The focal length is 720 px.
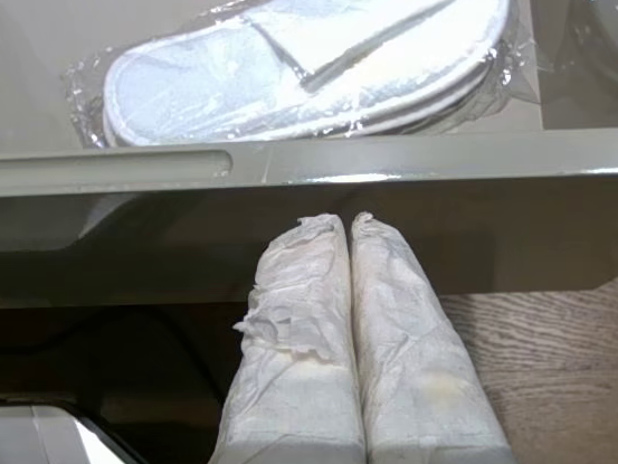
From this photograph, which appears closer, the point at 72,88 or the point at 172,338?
the point at 72,88

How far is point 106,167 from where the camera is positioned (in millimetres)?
271

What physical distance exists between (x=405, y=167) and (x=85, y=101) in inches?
11.03

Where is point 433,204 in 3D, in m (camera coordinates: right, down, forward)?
(0.049, -0.011, 0.289)

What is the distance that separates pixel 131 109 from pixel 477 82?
0.722ft

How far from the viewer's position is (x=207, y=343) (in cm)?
84.1

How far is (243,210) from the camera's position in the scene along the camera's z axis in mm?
288

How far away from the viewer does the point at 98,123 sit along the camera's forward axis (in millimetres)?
474

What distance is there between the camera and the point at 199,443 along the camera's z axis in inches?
31.93

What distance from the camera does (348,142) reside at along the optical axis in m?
0.269

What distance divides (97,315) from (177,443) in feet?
0.597

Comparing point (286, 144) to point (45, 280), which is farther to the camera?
point (45, 280)

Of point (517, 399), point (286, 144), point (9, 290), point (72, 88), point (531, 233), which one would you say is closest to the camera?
point (286, 144)

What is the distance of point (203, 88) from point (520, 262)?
0.224 meters

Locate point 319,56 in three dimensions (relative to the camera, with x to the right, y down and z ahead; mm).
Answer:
(6, -107, 450)

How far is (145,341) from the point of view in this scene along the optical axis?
843mm

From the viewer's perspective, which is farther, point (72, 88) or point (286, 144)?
point (72, 88)

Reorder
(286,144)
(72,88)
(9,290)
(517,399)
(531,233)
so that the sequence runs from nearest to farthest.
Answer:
(286,144) → (531,233) → (9,290) → (72,88) → (517,399)

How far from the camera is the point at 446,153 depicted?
268 millimetres

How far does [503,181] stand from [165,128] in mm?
248

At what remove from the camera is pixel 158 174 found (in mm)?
269

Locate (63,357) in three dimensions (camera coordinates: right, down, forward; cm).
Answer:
(-29.3, 14.9, 83.9)

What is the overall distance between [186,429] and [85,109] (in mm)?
456
